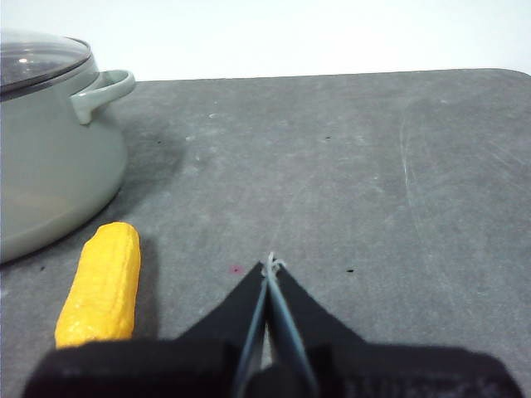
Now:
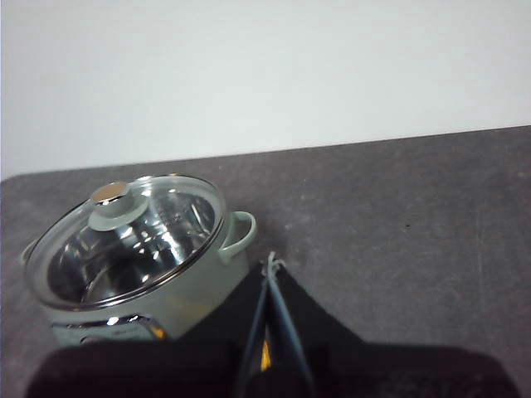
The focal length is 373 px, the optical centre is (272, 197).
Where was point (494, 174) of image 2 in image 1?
[417, 101]
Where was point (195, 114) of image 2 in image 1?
[86, 23]
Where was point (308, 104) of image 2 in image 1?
[224, 22]
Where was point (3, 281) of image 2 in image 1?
out of view
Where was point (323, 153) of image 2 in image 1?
[239, 83]
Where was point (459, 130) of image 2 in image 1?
[382, 70]
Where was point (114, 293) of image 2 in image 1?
out of view
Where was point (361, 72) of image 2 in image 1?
out of view
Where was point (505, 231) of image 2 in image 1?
[430, 141]
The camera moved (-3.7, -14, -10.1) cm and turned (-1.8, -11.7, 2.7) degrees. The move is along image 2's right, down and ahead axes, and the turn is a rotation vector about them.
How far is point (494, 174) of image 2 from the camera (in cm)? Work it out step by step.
Same point in image 1: (417, 101)
Lens distortion: small
Corrected for the turn = (417, 101) rotated by (1.8, 11.7, -2.7) degrees = (510, 68)
Disparity in y = 68 - 174 = -106 px
Pixels from centre = 68 - 197 = -129 px
Depth = (focal length × move down - pixels from centre × move ahead) / disparity = (373 × (-14) - (-129) × (-10.1)) / (-106) = (-5222 - 1302.9) / (-106) = -6524.9 / (-106) = 61.6 cm
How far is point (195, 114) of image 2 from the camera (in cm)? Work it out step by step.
Same point in image 1: (86, 23)
Lens distortion: small
Corrected for the turn = (86, 23) rotated by (1.8, 11.7, -2.7) degrees = (164, 29)
Disparity in y = 29 - 114 = -85 px
Pixels from centre = 29 - 197 = -168 px
Depth = (focal length × move down - pixels from centre × move ahead) / disparity = (373 × (-14) - (-168) × (-10.1)) / (-85) = (-5222 - 1696.8) / (-85) = -6918.8 / (-85) = 81.4 cm
